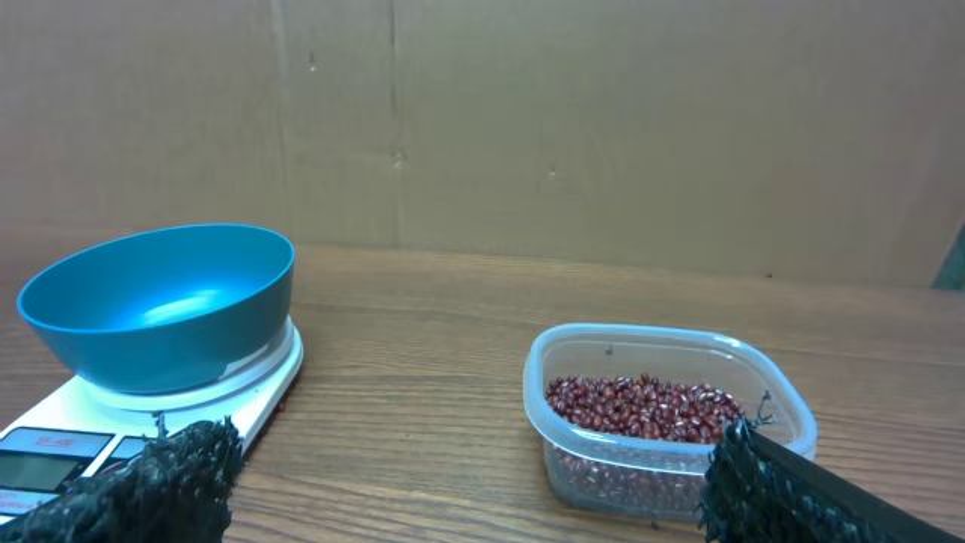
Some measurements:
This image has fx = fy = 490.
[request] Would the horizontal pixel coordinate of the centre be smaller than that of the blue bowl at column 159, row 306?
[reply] No
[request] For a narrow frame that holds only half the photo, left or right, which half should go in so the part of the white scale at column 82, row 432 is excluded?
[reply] Right
